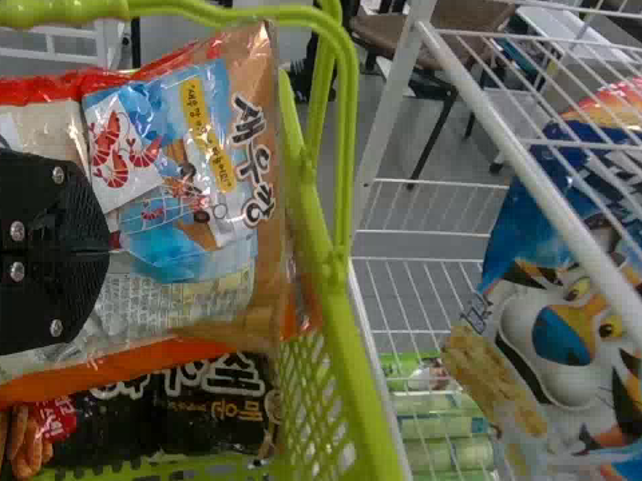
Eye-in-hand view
- Distance from camera to the spot at (587, 158): does it exceed 70 centimeters?
a: Yes
b: No
- b
- The spot at (66, 178) is how far from the camera?
a: 14.4 centimeters
b: 9.0 centimeters
- a
- Checking: how far is the spot at (631, 118) from my camera right now?
a: 61.6 centimeters
b: 43.9 centimeters
- b
- depth from camera for the spot at (553, 286)
a: 73.1 centimeters
b: 45.3 centimeters
- b
- 20 centimeters — is the spot at (546, 243) closer than that to the camera?
a: No
b: Yes
- a
- Distance of the spot at (601, 341) from the lens?
a: 75.5 centimeters
b: 12.3 centimeters
c: 41.2 centimeters
d: 22.5 centimeters
- c
